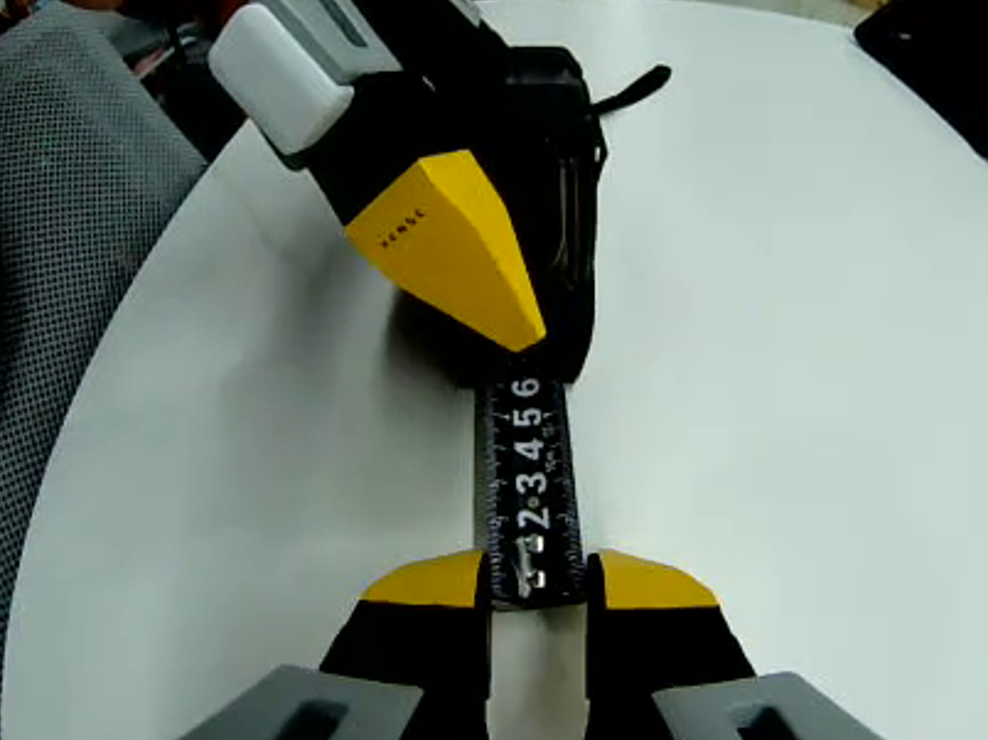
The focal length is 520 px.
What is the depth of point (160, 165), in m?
0.248
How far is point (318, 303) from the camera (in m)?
0.194
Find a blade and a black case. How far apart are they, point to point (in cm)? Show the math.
Blade: pixel (529, 468), depth ≈ 12.8 cm
Black case: pixel (559, 163), depth ≈ 13.5 cm
Offset in the image plane ≈ 8.0 cm
Depth offset = 13.5 - 12.8 = 0.7 cm
Distance = √(offset in the image plane² + depth offset²) = √(8.0² + 0.7²) = 8.0 cm
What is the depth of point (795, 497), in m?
0.139
